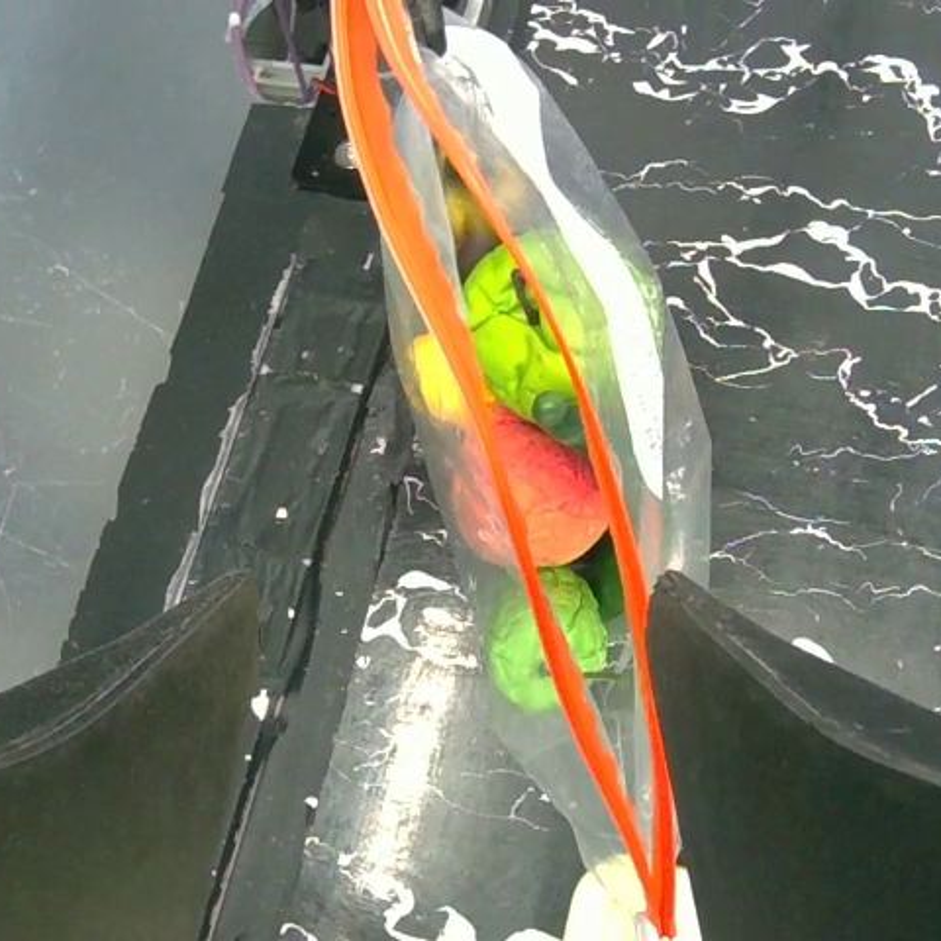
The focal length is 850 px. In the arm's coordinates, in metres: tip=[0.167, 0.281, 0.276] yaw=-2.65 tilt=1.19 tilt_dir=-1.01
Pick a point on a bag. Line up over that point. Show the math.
Bag: pixel (514, 347)
Where the gripper would land: (541, 690)
Gap right in the picture: about 0.004 m
Gap up in the picture: about 0.099 m
Picture right, in the arm's axes = (cos(yaw), sin(yaw)) = (cos(-2.65), sin(-2.65)) = (-0.882, -0.472)
Picture up, in the arm's axes = (-sin(yaw), cos(yaw)) = (0.472, -0.882)
Move = gap right * picture right + gap up * picture up = 0.004 * (-0.882, -0.472) + 0.099 * (0.472, -0.882) = (0.043, -0.089) m
New position = tip + move = (0.167, 0.281) + (0.043, -0.089) = (0.210, 0.192) m
Length of the move = sqrt(0.043^2 + (-0.089)^2) = 0.099 m
Lined up before moving (within 0.02 m)? 0.099 >= 0.02, so no
